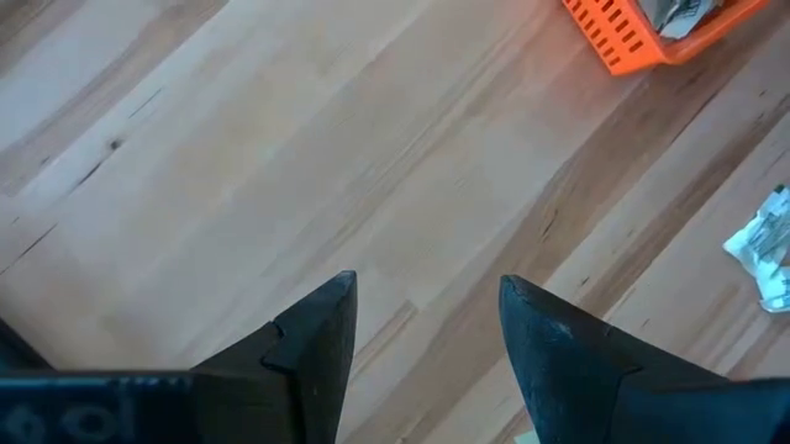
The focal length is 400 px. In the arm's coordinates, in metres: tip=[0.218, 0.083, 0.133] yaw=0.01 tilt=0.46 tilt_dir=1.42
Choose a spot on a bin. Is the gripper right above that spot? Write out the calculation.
Bin: at (642, 30)
Going straight down, the gripper lands at: (397, 281)
Error right in the picture ~ 0.127 m
Error up in the picture ~ 0.135 m
Picture right, in the arm's axes = (cos(yaw), sin(yaw)) = (cos(0.01), sin(0.01)) = (1.000, 0.010)
Picture up, in the arm's axes = (-sin(yaw), cos(yaw)) = (-0.010, 1.000)
Move = error right * picture right + error up * picture up = 0.127 * (1.000, 0.010) + 0.135 * (-0.010, 1.000) = (0.126, 0.136) m
New position = tip + move = (0.218, 0.083) + (0.126, 0.136) = (0.344, 0.219) m
Distance to move = sqrt(0.126**2 + 0.136**2) = 0.185 m
Lined up (within 0.02 m)? 0.185 >= 0.02, so no
